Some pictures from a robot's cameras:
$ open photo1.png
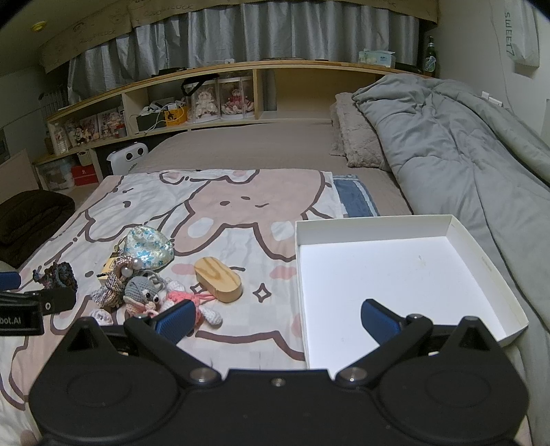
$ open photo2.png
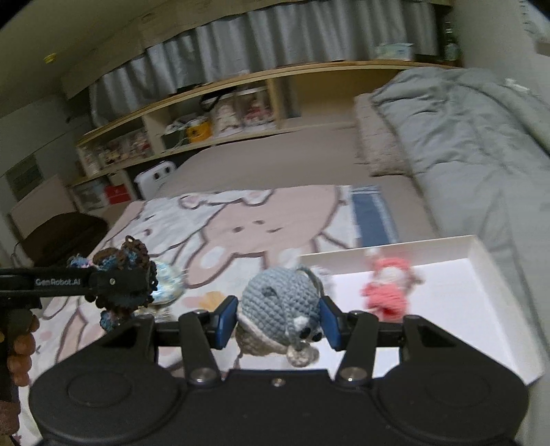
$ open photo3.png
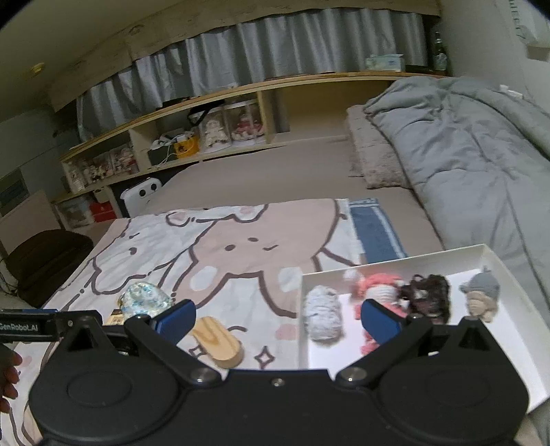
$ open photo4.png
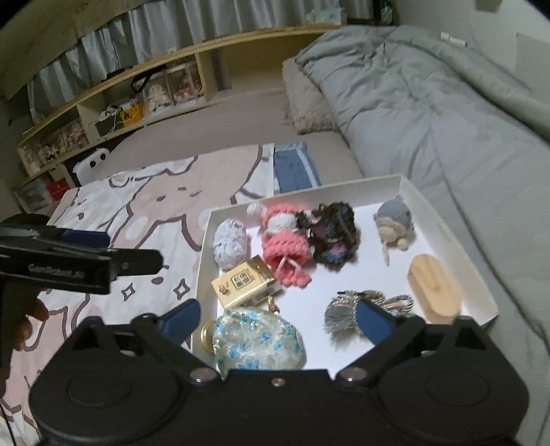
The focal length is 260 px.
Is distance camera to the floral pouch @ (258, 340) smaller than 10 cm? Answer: no
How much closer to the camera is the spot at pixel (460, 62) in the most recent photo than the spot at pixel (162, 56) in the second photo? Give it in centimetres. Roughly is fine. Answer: 73 cm
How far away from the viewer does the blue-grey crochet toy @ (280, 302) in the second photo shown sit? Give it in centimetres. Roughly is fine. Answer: 12 cm
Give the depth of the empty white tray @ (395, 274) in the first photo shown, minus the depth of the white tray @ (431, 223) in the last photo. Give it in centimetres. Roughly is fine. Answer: 6 cm
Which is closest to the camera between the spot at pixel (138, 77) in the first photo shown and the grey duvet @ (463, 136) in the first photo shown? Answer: the grey duvet @ (463, 136) in the first photo shown
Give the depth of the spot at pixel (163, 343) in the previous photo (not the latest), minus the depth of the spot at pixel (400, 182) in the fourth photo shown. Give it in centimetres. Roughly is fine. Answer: -31 cm
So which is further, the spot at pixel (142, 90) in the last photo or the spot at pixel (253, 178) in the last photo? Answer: the spot at pixel (142, 90) in the last photo
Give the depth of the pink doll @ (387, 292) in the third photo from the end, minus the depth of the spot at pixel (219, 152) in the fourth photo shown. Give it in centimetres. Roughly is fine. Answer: -30 cm
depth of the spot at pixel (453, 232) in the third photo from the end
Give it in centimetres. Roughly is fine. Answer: 40 cm
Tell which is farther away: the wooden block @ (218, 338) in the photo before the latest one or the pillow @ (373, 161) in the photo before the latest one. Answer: the pillow
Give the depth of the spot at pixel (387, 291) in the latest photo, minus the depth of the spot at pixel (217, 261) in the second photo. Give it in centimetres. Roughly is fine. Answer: -22 cm
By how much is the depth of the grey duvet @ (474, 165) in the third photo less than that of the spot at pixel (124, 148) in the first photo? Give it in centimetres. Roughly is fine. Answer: 61 cm
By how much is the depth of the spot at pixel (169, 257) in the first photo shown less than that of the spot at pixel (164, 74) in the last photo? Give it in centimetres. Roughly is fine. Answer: 54 cm
